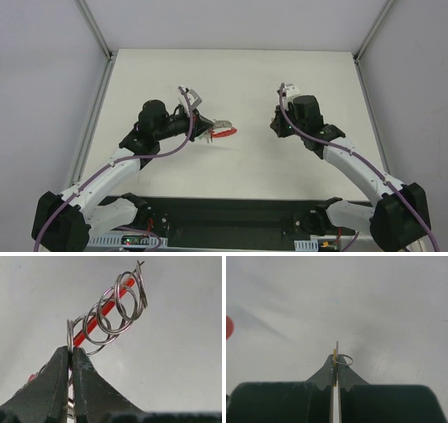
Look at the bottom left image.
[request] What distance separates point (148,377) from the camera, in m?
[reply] Estimated at 0.372 metres.
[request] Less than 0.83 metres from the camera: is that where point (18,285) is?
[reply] Yes
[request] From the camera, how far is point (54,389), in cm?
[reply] Looks like 9.4 centimetres.
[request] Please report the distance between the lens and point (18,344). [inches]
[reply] Its depth is about 13.5 inches.
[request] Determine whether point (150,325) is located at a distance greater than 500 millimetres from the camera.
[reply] No
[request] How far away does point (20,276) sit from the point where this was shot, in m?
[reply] It's roughly 0.372 metres from the lens.
